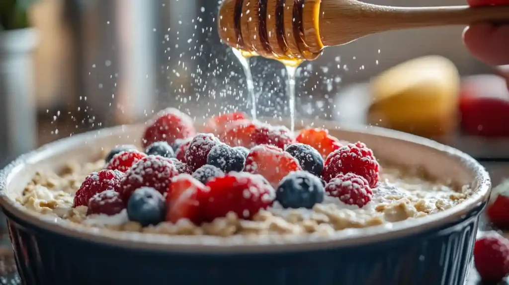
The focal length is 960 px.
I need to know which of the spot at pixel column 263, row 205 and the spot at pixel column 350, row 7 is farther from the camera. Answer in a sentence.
Comparing the spot at pixel column 263, row 205 with the spot at pixel column 350, row 7, the object at greater depth is the spot at pixel column 350, row 7.
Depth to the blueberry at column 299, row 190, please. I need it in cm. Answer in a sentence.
Looking through the camera, the blueberry at column 299, row 190 is about 31.9 cm away.
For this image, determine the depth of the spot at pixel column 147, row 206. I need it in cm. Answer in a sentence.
Seen from the camera, the spot at pixel column 147, row 206 lies at a depth of 30.8 cm.
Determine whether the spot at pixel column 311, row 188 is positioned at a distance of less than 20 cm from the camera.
nope
